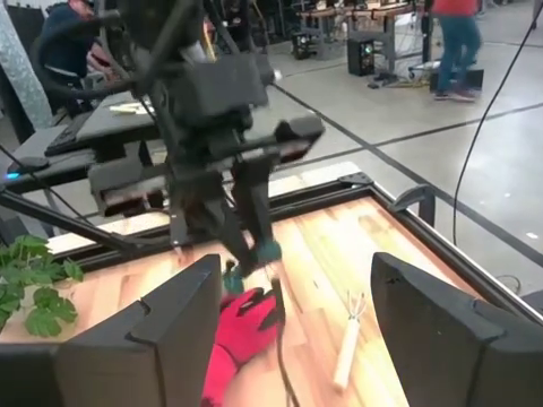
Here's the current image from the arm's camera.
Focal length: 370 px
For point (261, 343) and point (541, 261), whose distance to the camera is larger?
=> point (541, 261)
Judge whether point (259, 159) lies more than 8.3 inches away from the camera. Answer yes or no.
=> yes
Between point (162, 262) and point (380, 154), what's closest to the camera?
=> point (162, 262)
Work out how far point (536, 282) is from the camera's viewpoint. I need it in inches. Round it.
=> 64 inches
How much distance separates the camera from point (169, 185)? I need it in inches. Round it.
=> 10 inches
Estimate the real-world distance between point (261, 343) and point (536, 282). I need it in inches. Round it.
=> 65 inches
